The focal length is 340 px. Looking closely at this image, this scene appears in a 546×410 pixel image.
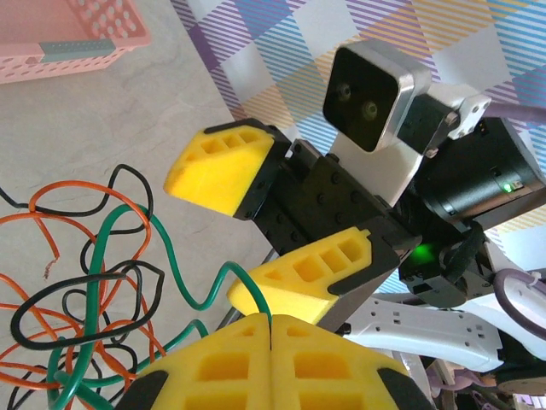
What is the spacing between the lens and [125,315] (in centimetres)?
35.2

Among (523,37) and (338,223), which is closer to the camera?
(338,223)

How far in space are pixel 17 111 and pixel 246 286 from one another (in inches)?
13.28

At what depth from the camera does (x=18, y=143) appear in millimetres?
317

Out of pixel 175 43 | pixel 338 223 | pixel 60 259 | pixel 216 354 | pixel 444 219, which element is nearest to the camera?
pixel 216 354

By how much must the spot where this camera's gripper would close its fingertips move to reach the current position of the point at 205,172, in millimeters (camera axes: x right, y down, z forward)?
(-33, -52, 79)

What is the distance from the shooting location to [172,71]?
1.745 feet

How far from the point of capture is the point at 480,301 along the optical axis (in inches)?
11.31

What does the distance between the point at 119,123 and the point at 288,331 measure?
0.412 meters

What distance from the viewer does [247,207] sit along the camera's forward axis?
0.702 feet

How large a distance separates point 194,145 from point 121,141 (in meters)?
0.285

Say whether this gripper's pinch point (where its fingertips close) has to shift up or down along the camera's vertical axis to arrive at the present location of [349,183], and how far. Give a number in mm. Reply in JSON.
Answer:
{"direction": "up", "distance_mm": 47}

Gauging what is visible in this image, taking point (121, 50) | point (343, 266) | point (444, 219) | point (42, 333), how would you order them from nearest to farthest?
point (343, 266) < point (444, 219) < point (42, 333) < point (121, 50)

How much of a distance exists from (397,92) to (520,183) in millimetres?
110

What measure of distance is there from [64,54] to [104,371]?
0.960 feet

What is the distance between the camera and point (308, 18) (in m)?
0.582

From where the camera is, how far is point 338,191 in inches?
7.19

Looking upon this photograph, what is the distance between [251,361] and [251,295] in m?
0.058

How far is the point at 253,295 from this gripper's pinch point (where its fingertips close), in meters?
0.022

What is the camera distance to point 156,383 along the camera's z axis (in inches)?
2.31

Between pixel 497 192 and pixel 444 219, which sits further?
pixel 444 219

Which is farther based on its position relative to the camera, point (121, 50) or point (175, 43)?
point (175, 43)

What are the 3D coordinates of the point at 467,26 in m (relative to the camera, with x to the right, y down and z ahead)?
(0.303, -0.272, 0.504)

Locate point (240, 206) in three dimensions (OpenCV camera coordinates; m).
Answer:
(-0.017, 0.000, 0.209)

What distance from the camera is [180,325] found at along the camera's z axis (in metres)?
0.403

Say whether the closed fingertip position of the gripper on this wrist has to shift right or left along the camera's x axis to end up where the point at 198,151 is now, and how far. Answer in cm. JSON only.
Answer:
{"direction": "left", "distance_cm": 3.6}

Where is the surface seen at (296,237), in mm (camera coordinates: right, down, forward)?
(17, 19, 204)
